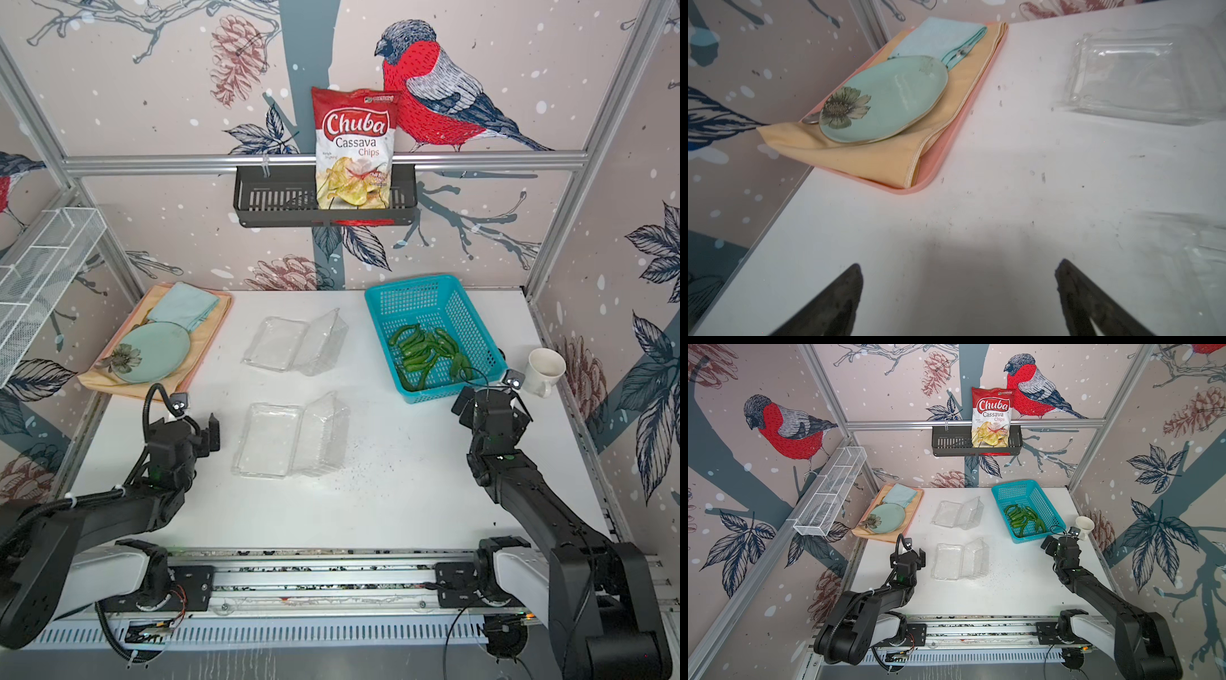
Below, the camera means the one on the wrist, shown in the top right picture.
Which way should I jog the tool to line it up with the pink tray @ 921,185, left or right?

left

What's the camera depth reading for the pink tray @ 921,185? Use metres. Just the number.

0.193

